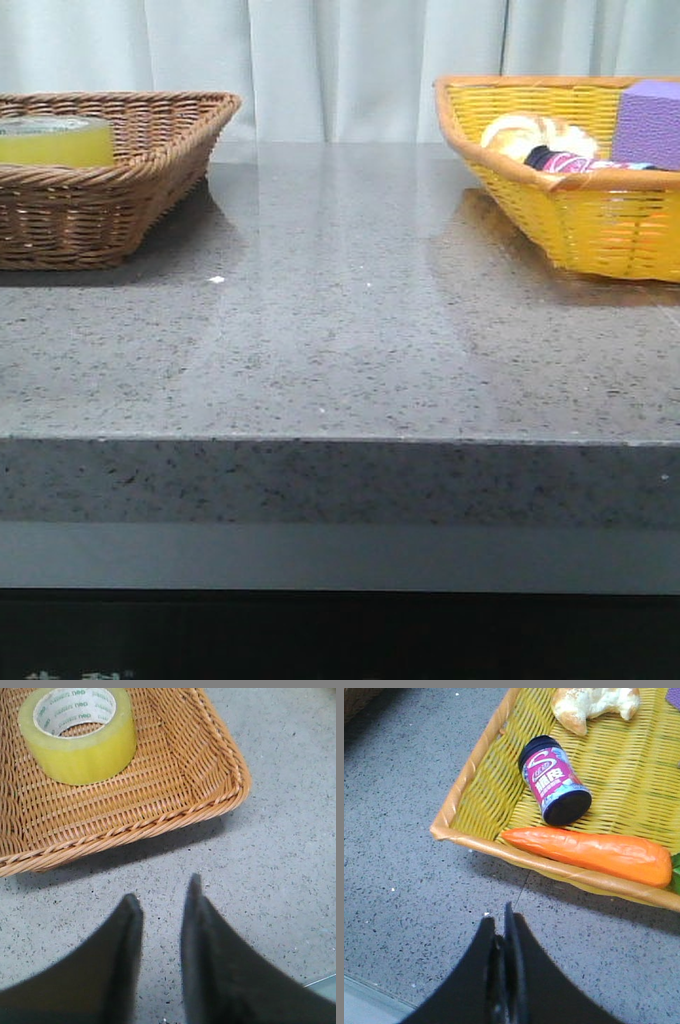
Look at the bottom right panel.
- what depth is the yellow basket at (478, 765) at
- 31.2 cm
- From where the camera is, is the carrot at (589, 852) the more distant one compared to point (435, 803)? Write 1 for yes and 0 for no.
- 0
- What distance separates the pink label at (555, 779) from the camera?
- 30.9 cm
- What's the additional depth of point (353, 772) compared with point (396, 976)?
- 11.9 cm
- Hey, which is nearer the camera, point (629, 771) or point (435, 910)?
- point (435, 910)
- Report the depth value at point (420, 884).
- 31.3 cm
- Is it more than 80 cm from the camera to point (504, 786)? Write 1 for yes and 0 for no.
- 0
